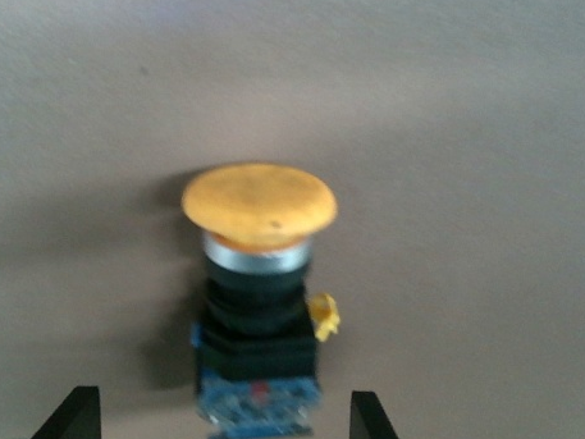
Can you tell how far the button @ (259, 309) is from the camera in cm? No need to be exact. Answer in JSON.

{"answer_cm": 13}

So how far is the button @ (259, 309) from the spot at pixel (9, 383) in cm? No need to be exact. Answer in JSON.

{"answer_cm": 9}

Distance, the spot at pixel (155, 356) to the spot at pixel (453, 76) in cm? No need to be exact. Answer in JSON.

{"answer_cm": 12}

Is the spot at pixel (9, 383) more remote from the camera than the spot at pixel (12, 182)? Answer in JSON.

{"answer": true}

Distance from the spot at pixel (12, 182) to the spot at pixel (474, 35) in cm? No need to be exact. Answer in JSON.

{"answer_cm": 13}

In the actual world, the spot at pixel (199, 355) is how far from the spot at pixel (446, 50) in cm? No need to be exact. Answer in JSON.

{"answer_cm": 11}

Is the separation between the spot at pixel (199, 355) and the camera under 10 cm? Answer in JSON.

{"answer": false}

For this image, determine the depth of the spot at pixel (474, 35). (Unit: cm) No need to be exact. Answer in JSON.

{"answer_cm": 14}

